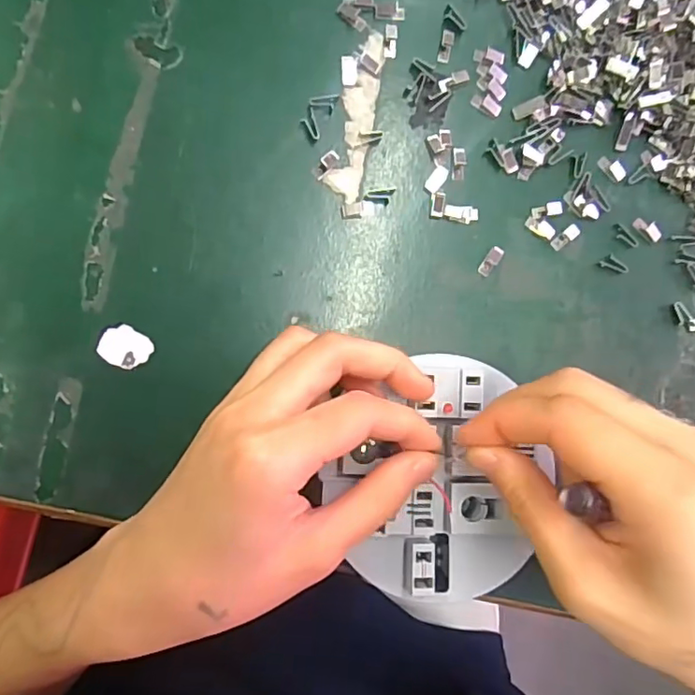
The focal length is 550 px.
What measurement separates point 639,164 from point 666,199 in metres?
0.022

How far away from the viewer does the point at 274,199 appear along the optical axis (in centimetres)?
24.6

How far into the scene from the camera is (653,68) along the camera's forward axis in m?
0.267

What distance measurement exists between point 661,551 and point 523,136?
0.190 m

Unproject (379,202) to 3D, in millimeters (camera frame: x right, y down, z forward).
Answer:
(14, -66, 254)

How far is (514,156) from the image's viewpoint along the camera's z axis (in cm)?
26.4

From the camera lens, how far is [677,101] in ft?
0.881

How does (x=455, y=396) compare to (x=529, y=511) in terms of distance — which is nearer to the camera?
(x=529, y=511)

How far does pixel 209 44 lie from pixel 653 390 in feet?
0.861

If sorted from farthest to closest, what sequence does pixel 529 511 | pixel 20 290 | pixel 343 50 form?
pixel 343 50, pixel 20 290, pixel 529 511

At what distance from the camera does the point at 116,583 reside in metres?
0.191

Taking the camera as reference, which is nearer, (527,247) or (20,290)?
(20,290)

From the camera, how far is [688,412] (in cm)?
27.2

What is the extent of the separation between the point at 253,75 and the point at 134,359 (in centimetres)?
13.8

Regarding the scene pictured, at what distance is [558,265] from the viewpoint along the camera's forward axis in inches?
10.46

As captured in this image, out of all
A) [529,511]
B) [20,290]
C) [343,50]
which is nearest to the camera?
[529,511]

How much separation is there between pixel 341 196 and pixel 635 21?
163mm

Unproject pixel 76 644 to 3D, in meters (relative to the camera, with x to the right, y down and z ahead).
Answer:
(-0.098, 0.107, 0.195)

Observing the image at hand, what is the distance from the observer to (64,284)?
0.748ft

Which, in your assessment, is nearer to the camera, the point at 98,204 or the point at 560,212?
the point at 98,204

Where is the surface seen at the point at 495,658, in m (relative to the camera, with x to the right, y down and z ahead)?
(0.106, 0.225, 0.400)

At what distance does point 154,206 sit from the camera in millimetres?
238

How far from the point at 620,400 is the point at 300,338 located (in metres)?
0.111
